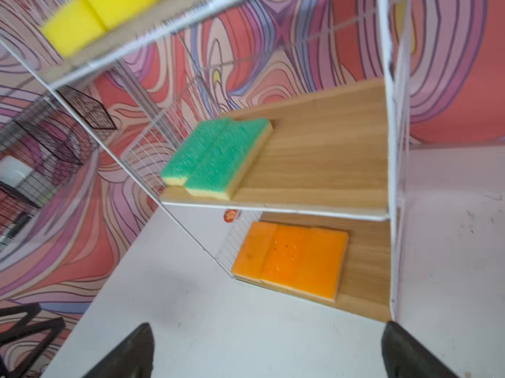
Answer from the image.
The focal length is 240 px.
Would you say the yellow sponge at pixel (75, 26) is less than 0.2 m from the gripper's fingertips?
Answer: No.
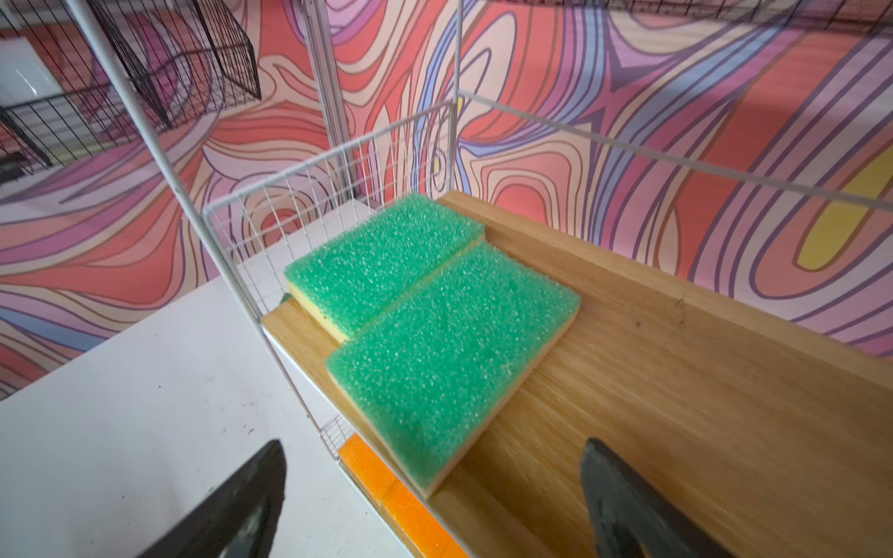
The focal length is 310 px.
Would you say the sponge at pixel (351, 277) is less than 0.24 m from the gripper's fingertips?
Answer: Yes.
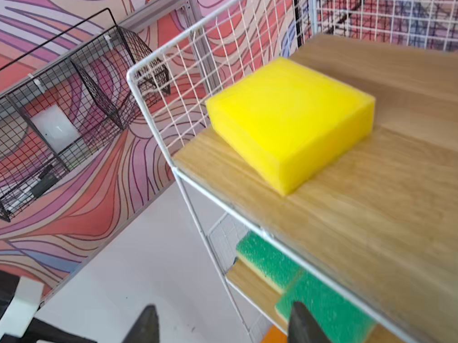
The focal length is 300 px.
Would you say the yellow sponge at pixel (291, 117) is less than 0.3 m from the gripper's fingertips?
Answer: Yes.
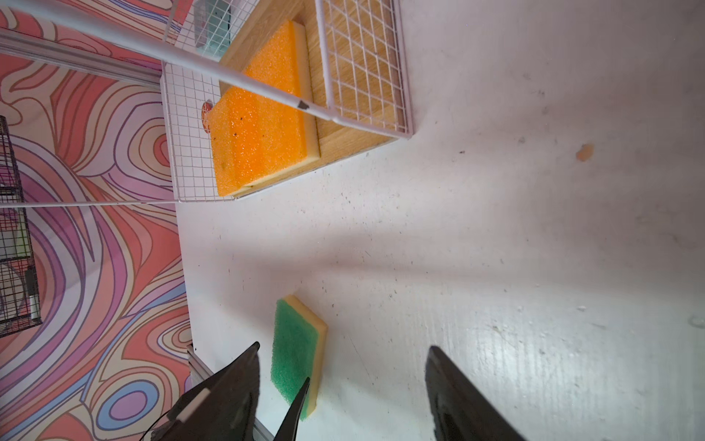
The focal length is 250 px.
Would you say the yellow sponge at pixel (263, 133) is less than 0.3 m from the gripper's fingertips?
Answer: Yes.
